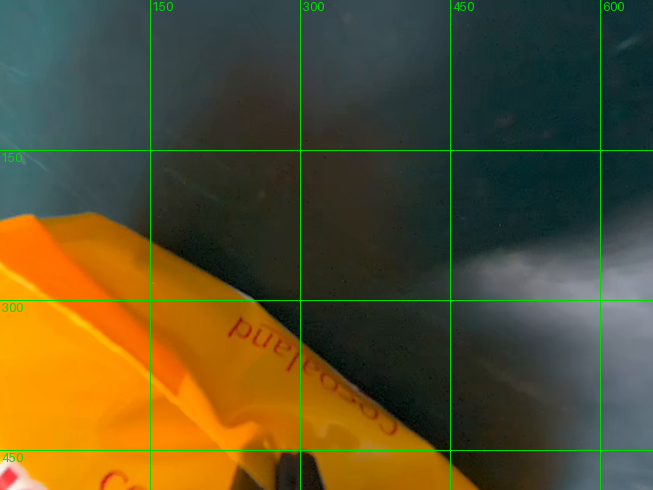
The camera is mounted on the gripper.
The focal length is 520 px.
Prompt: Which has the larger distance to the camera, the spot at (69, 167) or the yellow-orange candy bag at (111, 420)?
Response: The spot at (69, 167)

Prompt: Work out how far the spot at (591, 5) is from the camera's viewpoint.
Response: 7.2 cm

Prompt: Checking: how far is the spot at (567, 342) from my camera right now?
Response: 10.3 cm

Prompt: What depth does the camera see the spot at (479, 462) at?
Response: 13.2 cm

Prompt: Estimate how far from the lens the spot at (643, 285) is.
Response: 9.1 cm

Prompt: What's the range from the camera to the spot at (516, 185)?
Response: 9.0 cm

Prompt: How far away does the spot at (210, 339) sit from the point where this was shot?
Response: 10.0 cm

